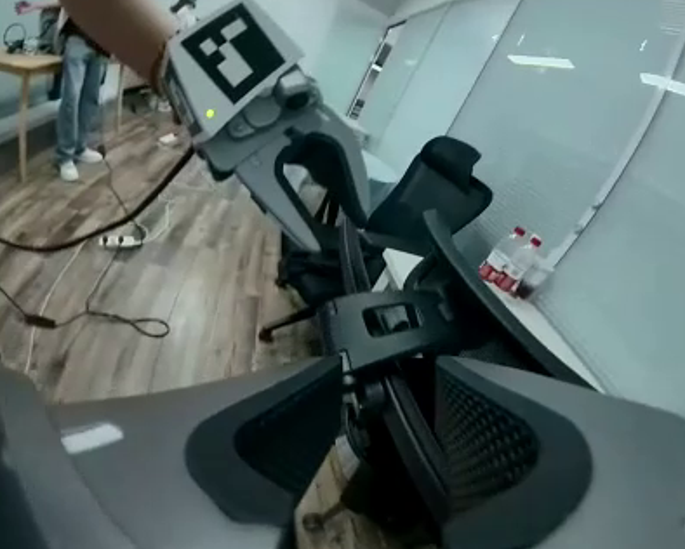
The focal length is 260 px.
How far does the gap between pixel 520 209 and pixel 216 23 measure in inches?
54.19

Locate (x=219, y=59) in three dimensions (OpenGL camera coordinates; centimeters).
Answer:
(-8.2, 12.7, -12.8)

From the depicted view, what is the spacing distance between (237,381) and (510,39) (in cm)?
219.6

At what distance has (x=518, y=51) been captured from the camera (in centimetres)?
104.3

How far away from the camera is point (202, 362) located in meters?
1.185

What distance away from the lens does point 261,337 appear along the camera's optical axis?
142.1 centimetres

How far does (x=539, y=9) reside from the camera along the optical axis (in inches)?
33.38

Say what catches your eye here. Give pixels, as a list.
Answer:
- backrest [397, 313]

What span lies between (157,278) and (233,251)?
0.555m

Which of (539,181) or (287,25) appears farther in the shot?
(287,25)

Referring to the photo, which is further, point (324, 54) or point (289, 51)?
point (324, 54)

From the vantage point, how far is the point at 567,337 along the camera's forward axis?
2.537ft

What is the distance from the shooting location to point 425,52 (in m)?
2.133

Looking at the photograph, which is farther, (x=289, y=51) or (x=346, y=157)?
(x=346, y=157)

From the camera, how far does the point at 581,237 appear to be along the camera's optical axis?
0.778 m

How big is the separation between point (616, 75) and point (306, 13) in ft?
15.709

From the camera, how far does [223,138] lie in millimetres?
172

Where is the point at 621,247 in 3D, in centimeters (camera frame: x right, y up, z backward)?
(99.2, 6.1, -62.0)
